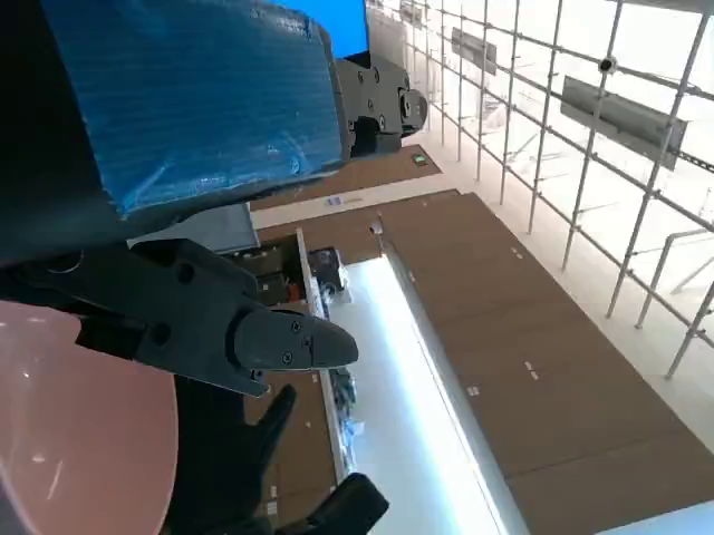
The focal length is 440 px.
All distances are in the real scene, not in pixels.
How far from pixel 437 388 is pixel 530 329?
24.54 inches

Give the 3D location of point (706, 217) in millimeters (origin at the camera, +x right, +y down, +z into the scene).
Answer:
(1808, -270, 2229)

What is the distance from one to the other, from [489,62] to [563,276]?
1916 millimetres

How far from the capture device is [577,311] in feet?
8.250

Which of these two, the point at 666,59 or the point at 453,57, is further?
the point at 453,57

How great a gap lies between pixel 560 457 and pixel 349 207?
261.9 centimetres

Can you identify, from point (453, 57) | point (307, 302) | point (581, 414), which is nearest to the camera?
point (581, 414)

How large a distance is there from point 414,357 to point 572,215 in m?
1.581

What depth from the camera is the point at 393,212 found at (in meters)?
3.534

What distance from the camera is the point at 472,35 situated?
3724 millimetres

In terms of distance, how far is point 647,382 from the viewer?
6.923 feet

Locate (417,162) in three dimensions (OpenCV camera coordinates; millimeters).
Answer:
(616, -1070, 4328)

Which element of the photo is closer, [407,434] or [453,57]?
[407,434]

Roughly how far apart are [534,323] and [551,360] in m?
0.266

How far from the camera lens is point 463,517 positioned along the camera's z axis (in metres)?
1.899

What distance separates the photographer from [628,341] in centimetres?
251.2

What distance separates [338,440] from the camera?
6.931 ft

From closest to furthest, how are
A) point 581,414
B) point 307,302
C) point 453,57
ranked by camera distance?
point 581,414 → point 307,302 → point 453,57

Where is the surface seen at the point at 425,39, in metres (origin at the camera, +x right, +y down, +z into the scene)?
(0.718, -2.363, 4.448)

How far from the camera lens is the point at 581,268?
9.775 ft

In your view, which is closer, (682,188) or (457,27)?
(682,188)

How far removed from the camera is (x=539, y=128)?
10.585ft

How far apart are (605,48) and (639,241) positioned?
115.8cm
